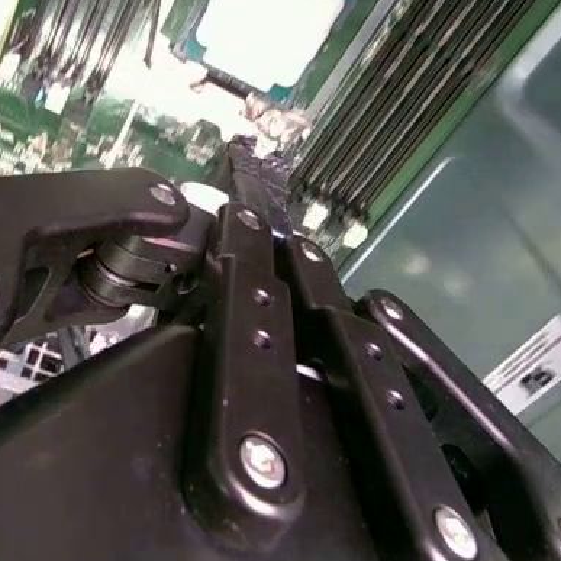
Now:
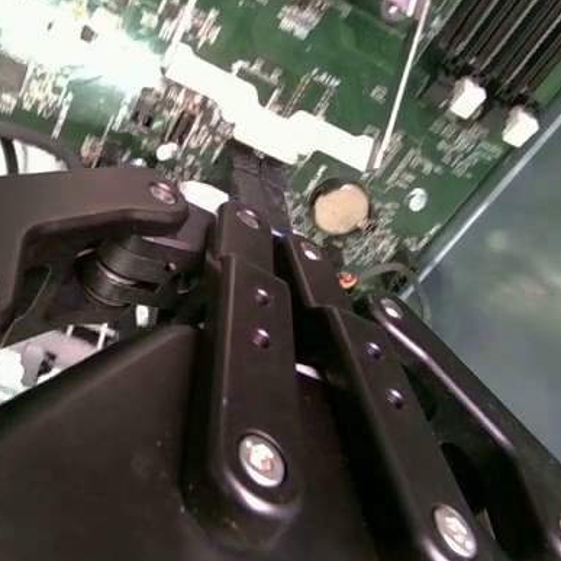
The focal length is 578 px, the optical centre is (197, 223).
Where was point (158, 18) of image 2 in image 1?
[98, 149]
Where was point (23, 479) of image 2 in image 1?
on the gripper
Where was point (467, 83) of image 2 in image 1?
[314, 205]
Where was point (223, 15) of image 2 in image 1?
[145, 148]
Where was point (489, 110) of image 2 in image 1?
[331, 223]
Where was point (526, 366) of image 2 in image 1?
hidden
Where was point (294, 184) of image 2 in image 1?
hidden
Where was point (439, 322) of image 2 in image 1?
hidden
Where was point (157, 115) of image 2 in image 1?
hidden
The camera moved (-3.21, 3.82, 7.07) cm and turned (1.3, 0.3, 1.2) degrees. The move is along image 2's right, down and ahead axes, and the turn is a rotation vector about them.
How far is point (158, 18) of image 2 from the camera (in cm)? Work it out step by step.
Match in image 1: (98, 149)
Lens distortion: small
Without the rotation = (98, 149) rotated by (-1.3, -0.3, -1.2) degrees = (94, 164)
Disparity in y = 164 − 18 = 146 px
Pixels from centre = 164 − 223 = -59 px
Depth = (focal length × move down − pixels from centre × move ahead) / disparity = (578 × 3.82 − (-59) × 7.07) / 146 = (2207.96 − (-417.13)) / 146 = 2625.09 / 146 = 18.0 cm
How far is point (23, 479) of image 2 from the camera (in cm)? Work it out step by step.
Match in image 1: it moves with the camera, so can't triangulate
Depth by eye ≈ 5.6 cm
